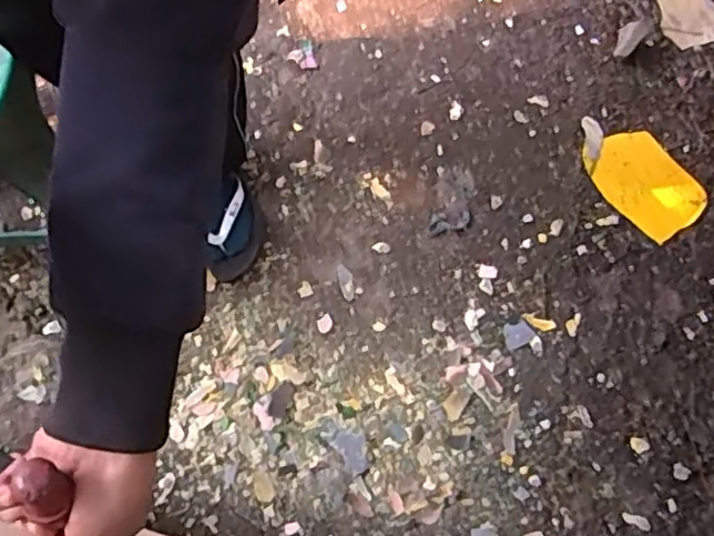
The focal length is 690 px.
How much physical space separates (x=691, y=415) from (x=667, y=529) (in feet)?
0.61

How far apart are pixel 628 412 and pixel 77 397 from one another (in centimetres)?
102.5

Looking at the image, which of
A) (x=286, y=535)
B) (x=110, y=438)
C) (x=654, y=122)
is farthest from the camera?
(x=654, y=122)

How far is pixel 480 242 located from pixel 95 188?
922mm

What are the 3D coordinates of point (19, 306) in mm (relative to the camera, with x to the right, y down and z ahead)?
(-567, 63, 1167)

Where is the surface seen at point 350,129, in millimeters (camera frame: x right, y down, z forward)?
(-11, -248, 1217)

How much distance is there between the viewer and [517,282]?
120.3 centimetres

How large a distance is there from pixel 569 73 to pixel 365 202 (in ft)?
1.48

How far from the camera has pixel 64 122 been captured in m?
0.34

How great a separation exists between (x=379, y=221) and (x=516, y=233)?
239mm

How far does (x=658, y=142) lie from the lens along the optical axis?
124.1cm

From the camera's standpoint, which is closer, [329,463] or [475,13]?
[329,463]

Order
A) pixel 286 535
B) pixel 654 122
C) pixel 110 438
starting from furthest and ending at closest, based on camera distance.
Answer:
pixel 654 122 → pixel 286 535 → pixel 110 438

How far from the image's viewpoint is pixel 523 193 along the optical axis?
122.1 cm

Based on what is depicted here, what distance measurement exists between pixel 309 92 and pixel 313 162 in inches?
5.57

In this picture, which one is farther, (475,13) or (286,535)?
(475,13)

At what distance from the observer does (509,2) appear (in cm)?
126.2

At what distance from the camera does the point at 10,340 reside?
45.16 inches

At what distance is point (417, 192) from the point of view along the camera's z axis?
1.21m

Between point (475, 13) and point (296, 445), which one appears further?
point (475, 13)

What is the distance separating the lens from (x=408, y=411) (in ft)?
3.83

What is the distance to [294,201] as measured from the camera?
119.8 cm

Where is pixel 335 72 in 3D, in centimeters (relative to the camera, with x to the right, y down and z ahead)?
(-4.0, -35.8, 123.9)
